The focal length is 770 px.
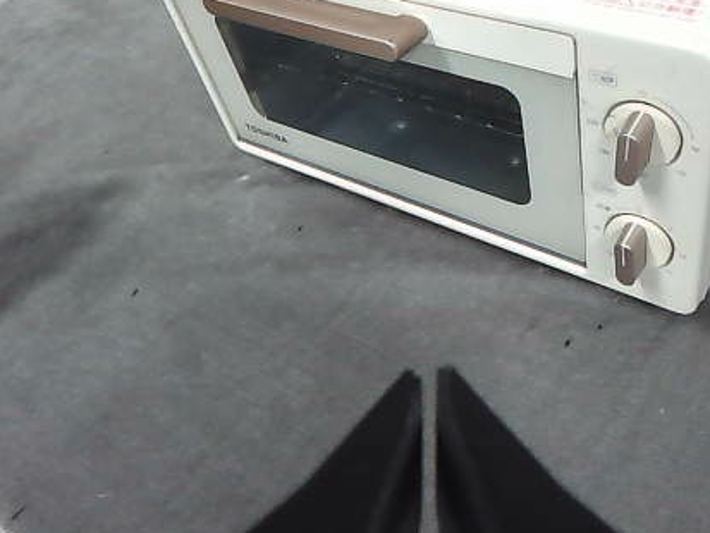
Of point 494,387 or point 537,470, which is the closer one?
point 537,470

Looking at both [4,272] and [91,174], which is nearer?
[4,272]

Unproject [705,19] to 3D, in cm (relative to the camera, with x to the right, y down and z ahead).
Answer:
(14.4, -10.1, 30.2)

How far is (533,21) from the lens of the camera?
13.18 inches

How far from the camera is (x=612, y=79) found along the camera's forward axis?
328 millimetres

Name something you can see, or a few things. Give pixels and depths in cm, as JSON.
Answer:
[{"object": "oven", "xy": [514, 38], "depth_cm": 34.8}]

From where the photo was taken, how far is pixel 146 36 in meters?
0.790

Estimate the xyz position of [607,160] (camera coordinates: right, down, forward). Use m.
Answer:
(0.122, -0.051, 0.365)

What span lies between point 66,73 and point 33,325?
316mm

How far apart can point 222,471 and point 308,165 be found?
225 millimetres

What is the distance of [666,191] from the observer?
14.04 inches

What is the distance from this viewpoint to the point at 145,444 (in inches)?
19.06

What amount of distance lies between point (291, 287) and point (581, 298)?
193mm

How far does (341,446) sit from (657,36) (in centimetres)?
26.6

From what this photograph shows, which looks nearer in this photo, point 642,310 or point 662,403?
point 662,403

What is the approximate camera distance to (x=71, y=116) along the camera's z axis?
2.386ft

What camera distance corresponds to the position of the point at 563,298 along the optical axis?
18.74 inches

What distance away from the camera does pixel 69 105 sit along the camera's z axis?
73.9 centimetres
